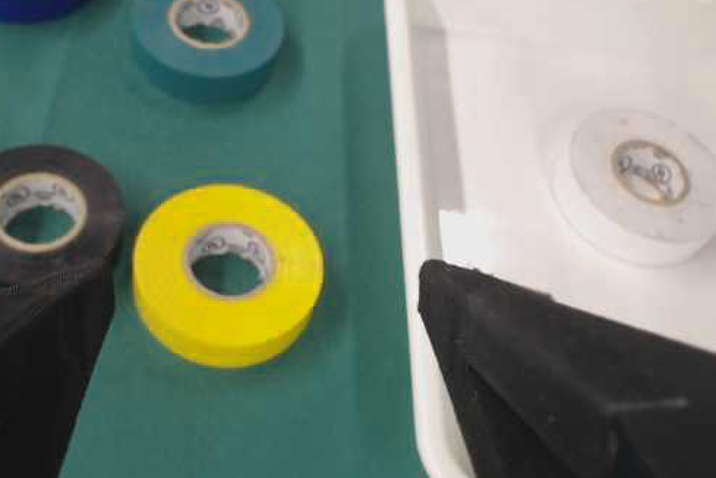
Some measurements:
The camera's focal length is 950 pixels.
The width across the yellow roll at column 217, row 330 works out to 7.3 centimeters.
When the yellow roll at column 217, row 330 and the white tape roll at column 639, row 188 are compared by distance to the camera, the closer is the yellow roll.
The white tape roll at column 639, row 188 is approximately 7.3 centimeters in width.
